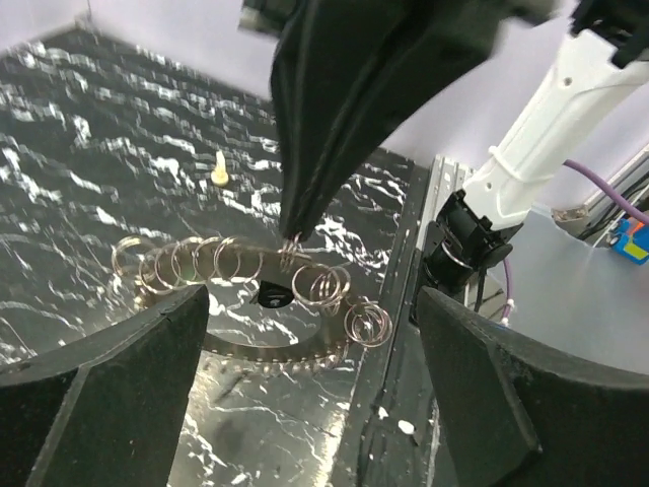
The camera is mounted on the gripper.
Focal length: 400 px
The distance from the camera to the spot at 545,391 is 65 millimeters.
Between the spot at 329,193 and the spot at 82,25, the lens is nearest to the spot at 329,193.
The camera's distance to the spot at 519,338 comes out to 95 millimeters.
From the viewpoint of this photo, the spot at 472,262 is 484 millimeters away.
